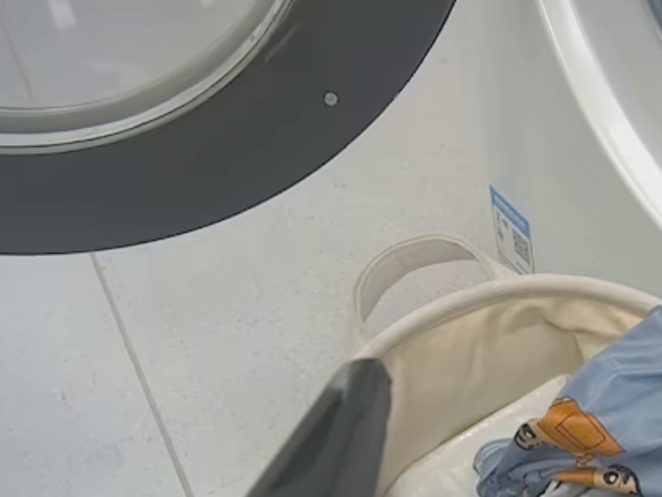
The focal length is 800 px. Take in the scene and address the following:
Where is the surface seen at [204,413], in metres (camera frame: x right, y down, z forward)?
(-0.110, 0.149, 0.766)

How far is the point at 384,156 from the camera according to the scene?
3.506ft

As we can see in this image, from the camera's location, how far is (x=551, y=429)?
0.376 meters

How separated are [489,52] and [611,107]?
0.135 metres

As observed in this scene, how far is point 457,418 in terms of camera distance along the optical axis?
51.9 cm

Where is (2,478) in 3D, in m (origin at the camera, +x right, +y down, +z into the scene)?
(-0.272, 0.197, 0.761)

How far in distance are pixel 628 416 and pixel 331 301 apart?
1.670 feet

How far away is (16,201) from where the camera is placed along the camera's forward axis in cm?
51.2

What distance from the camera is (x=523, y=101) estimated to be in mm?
564

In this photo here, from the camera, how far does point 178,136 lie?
0.504 m

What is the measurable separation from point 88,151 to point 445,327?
0.746ft

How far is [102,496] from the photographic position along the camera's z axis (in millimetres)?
717

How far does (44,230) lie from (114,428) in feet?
0.998

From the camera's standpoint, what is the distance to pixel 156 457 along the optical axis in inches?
29.05

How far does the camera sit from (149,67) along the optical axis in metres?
0.476

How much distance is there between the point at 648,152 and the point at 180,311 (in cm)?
55.9

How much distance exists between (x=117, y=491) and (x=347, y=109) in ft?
1.310

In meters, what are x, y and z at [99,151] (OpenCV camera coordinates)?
(-0.127, -0.055, 0.501)
